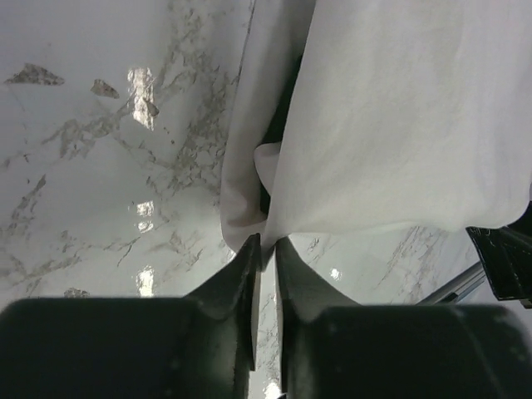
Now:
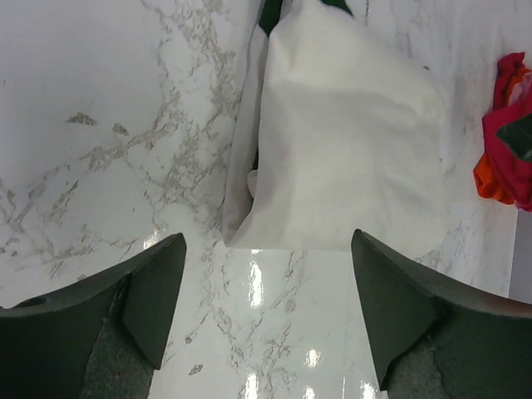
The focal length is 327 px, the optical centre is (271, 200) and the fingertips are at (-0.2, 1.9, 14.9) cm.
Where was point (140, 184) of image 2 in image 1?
[140, 168]
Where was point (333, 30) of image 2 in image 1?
out of view
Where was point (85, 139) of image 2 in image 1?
[46, 109]
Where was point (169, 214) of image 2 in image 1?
[182, 201]
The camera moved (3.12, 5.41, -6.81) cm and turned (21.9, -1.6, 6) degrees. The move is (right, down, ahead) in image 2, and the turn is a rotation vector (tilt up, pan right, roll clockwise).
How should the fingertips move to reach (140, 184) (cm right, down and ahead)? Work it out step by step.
Match in image 1: (140, 168)
Lens distortion: small
With the camera's turn undone = (140, 168) rotated by (-21.9, 1.6, -6) degrees = (149, 309)
Parallax in y = 309 − 184 = 125 px
Pixels from centre = 309 − 200 = 109 px
Depth = (focal length × move down − pixels from centre × move ahead) / parallax = (327 × 5.41 − 109 × (-6.81)) / 125 = (1769.07 − (-742.29)) / 125 = 2511.36 / 125 = 20.1 cm
Right of the camera = (x − centre x) × depth / focal length = (140 − 271) × 20.1 / 327 = -8.1 cm
Down from the camera = (y − centre y) × depth / focal length = (184 − 200) × 20.1 / 327 = -1.0 cm
From the fingertips = (right, down, depth) − fingertips = (-8.1, -1.0, 20.1) − (-0.2, 1.9, 14.9) = (-7.9, -2.9, 5.2) cm
Between the fingers? no
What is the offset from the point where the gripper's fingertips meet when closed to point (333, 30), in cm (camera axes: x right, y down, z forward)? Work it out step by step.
Match in image 1: out of view, so can't triangulate
Depth by eye ≈ 23.1 cm
Right of the camera ≈ 4.5 cm
Down from the camera ≈ -12.2 cm
From the fingertips = (right, down, depth) − fingertips = (4.5, -12.2, 23.1) − (-0.2, 1.9, 14.9) = (4.7, -14.1, 8.2) cm
Between the fingers? no
